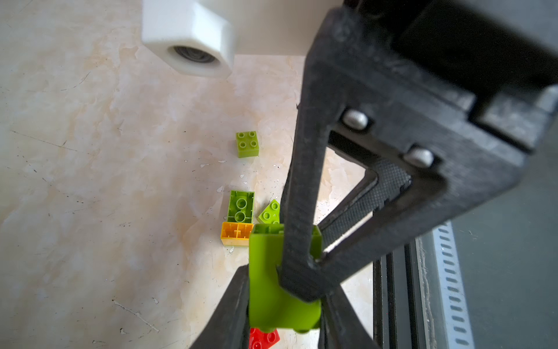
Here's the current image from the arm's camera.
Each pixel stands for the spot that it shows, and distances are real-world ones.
I want to know how far pixel (443, 92) is from pixel (299, 328). -> 9.5 cm.
What's the z-distance of pixel (142, 271) from the camera? -> 22.0 cm.
What's the z-distance of pixel (299, 328) from the camera? -> 8.3 cm.
How much is the distance from pixel (392, 74) to pixel (142, 271)? -> 28.4 cm.
